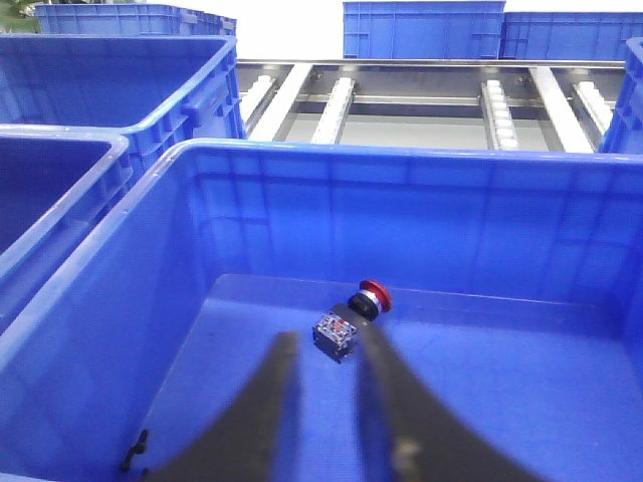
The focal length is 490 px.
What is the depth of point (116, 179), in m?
0.446
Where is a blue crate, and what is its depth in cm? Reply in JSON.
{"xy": [380, 29], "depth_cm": 137.8}
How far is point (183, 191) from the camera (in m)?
0.454
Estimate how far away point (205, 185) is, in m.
0.477
